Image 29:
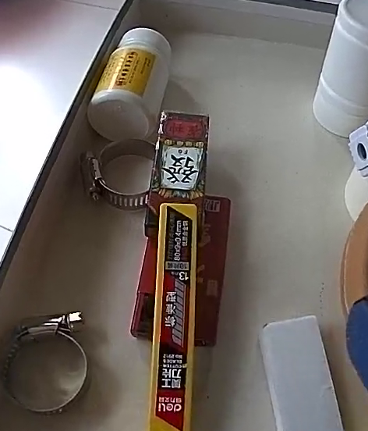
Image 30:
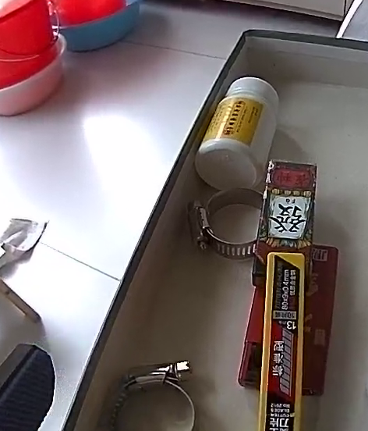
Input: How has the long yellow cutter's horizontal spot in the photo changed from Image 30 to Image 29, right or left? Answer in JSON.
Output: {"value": "left"}
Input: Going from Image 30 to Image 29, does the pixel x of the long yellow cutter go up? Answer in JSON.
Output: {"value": "no"}
